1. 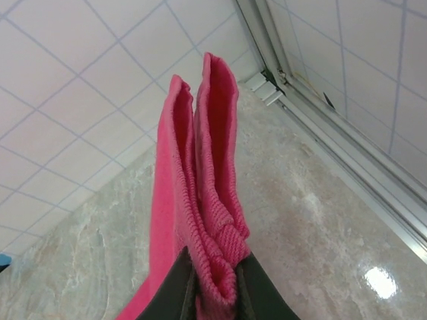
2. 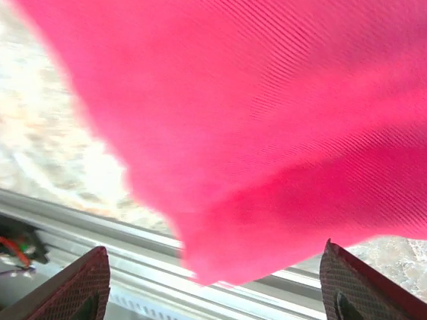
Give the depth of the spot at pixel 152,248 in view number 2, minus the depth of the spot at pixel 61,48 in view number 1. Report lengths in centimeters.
-5.8 cm
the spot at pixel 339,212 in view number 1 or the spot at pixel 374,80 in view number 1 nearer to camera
the spot at pixel 374,80 in view number 1
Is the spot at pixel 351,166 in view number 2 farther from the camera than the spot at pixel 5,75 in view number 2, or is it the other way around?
the spot at pixel 5,75 in view number 2
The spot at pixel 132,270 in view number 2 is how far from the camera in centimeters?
33.0 cm
